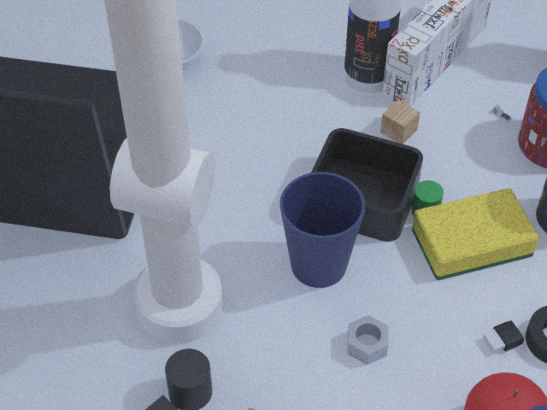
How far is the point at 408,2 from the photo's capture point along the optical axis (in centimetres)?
134.7

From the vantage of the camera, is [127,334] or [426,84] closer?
[127,334]

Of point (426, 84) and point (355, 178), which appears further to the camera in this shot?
point (426, 84)

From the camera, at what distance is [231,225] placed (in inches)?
43.98

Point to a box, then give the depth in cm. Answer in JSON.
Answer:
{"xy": [431, 45], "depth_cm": 118.4}

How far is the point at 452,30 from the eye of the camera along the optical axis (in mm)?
1219

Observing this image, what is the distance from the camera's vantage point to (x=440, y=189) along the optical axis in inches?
43.46

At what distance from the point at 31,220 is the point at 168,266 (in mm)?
222

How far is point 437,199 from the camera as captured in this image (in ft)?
3.593

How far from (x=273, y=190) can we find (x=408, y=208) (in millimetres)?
150

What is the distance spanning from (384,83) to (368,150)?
0.380 feet

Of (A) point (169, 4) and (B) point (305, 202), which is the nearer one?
(A) point (169, 4)

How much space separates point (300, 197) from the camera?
1044mm

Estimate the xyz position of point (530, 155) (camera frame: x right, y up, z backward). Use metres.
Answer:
(0.286, 0.055, -1.164)

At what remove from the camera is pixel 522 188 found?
1150 mm

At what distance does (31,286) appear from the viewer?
106.8 centimetres

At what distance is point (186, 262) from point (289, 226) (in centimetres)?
10.6

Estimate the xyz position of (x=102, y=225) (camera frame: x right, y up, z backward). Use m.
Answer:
(-0.178, -0.021, -1.084)
